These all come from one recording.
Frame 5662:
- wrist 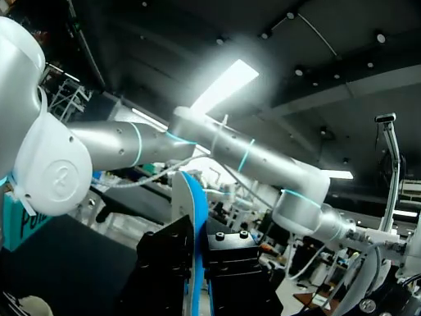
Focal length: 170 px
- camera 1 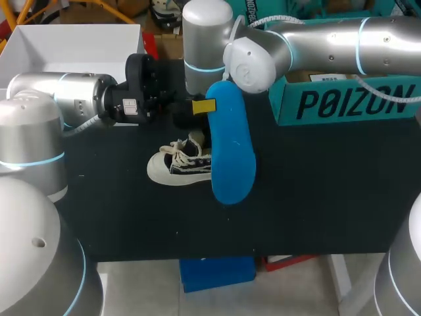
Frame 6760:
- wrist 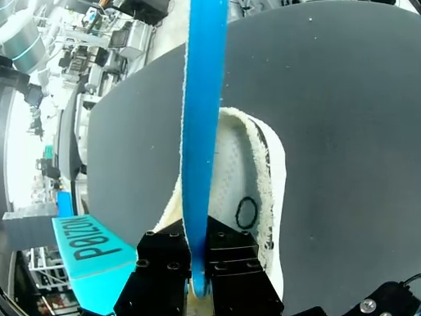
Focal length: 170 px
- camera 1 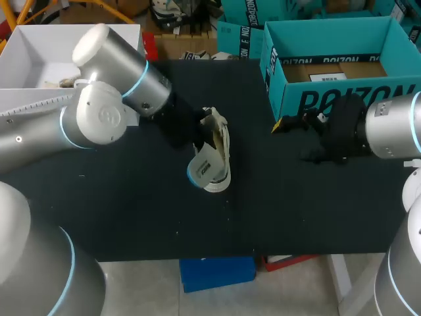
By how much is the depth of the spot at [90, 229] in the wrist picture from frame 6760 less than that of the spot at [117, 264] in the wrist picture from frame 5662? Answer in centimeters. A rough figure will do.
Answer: 12 cm.
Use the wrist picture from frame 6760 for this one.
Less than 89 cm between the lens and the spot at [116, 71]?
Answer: No.
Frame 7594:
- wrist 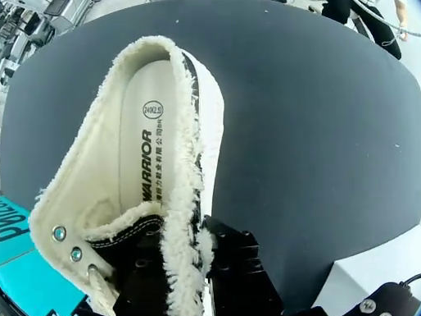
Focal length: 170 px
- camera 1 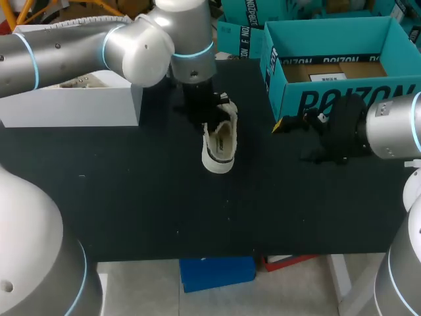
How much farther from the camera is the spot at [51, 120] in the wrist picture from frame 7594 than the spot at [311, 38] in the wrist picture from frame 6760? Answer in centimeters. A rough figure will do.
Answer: 6 cm.
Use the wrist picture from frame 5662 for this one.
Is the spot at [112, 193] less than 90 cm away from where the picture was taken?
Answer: No.
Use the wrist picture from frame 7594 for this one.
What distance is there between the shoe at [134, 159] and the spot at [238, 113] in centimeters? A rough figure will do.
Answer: 11 cm.
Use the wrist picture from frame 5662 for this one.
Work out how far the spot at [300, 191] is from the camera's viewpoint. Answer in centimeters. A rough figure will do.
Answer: 42 cm.
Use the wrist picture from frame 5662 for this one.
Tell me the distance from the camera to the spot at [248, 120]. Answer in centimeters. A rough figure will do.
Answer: 349 cm.
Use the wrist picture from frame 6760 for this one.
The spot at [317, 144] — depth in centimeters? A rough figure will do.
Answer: 13 cm.
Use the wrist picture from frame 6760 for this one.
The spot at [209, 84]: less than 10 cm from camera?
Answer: Yes.
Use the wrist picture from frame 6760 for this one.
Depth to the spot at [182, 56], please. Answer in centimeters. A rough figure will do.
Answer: 23 cm.
